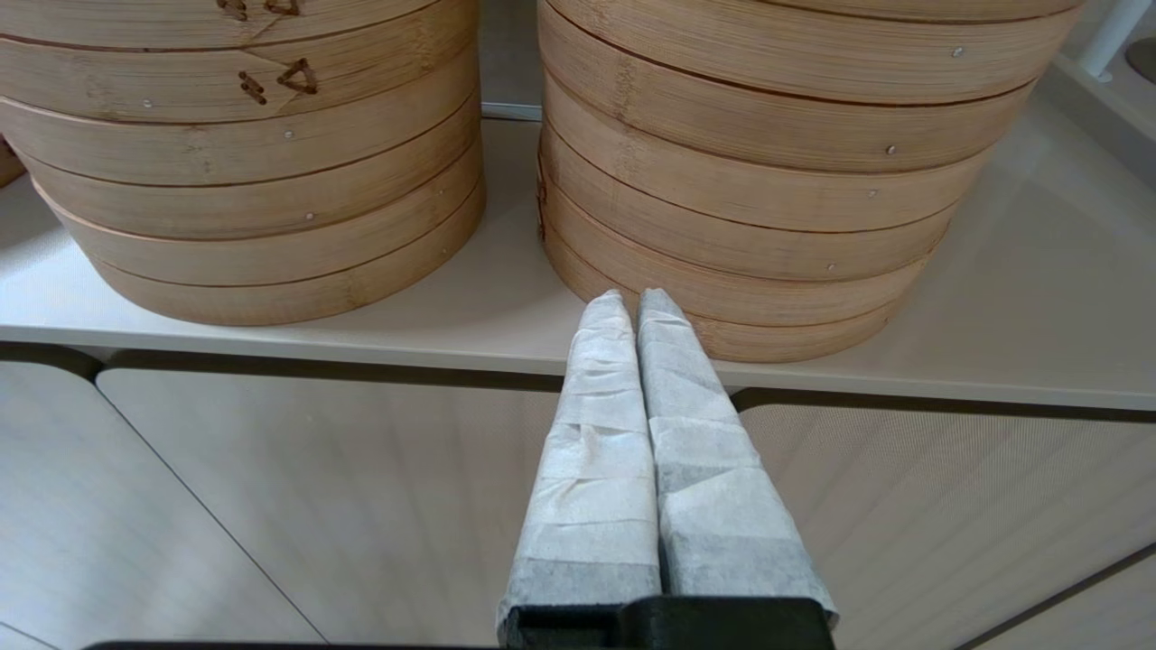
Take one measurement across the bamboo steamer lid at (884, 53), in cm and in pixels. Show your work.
True size ≈ 16.2 cm
Edge pixels: (616, 46), (1050, 58)
Apparent size = sqrt((1050 - 616)^2 + (58 - 46)^2) = 434 px
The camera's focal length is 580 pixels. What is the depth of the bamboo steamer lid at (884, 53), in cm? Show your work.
Distance from the camera = focal length * true size / apparent size = 580 * 16.2 / 434 = 21.6 cm
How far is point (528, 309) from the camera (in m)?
0.350
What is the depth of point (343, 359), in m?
0.330
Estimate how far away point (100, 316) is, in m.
0.334
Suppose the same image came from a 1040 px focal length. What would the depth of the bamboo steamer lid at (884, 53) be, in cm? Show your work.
Distance from the camera = focal length * true size / apparent size = 1040 * 16.2 / 434 = 38.8 cm
